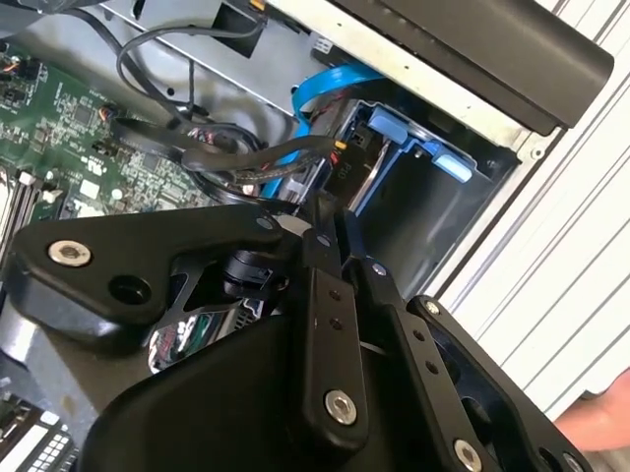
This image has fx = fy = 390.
What is the distance between the camera and the blue carrier at (418, 147), in mm? Number only. 193
What's the distance from my viewpoint to the surface at (173, 280), in mm? Number only. 92
Tell me how far into the scene the surface at (319, 358) sits, measured from the camera. Answer in mm. Number only. 74
Say which is more distant from the camera: the surface at (421, 126) or the surface at (27, 228). surface at (421, 126)
Guess how far the surface at (564, 213) is from the lens. Answer in mm. Number only. 321
Tell me which of the surface at (599, 328) and the surface at (16, 83) is more distant from the lens. surface at (599, 328)
